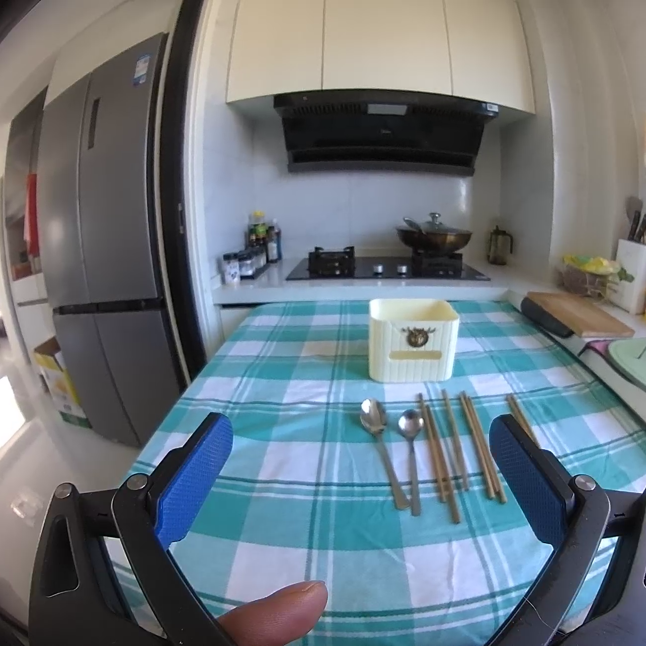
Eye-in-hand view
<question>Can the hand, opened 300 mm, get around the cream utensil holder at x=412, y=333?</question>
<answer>Yes</answer>
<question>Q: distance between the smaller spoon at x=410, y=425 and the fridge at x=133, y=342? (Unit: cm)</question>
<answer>Best guess: 110 cm.</answer>
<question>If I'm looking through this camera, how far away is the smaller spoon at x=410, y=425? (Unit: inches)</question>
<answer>Estimated at 17 in.</answer>
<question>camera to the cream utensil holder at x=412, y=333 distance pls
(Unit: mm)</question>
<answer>The depth is 523 mm.</answer>
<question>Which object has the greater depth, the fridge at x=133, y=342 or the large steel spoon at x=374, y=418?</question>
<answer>The fridge is further.</answer>
